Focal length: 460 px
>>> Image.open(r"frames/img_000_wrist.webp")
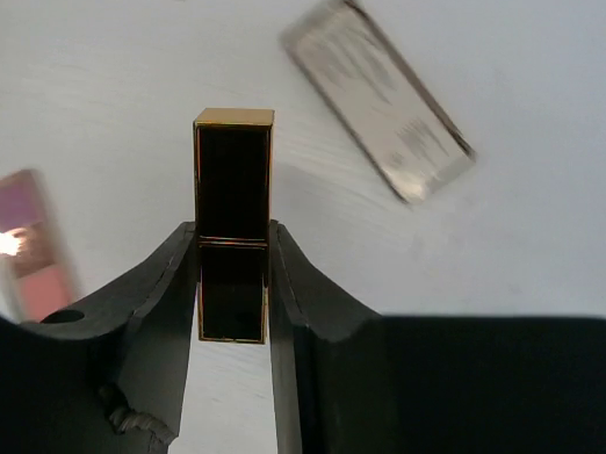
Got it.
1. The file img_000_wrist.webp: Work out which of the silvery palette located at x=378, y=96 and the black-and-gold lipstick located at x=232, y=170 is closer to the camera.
the black-and-gold lipstick
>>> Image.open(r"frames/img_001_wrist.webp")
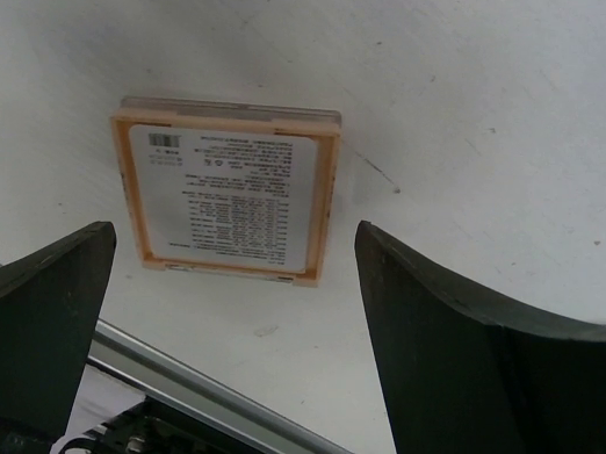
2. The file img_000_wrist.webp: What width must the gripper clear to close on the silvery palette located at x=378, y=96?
53 mm
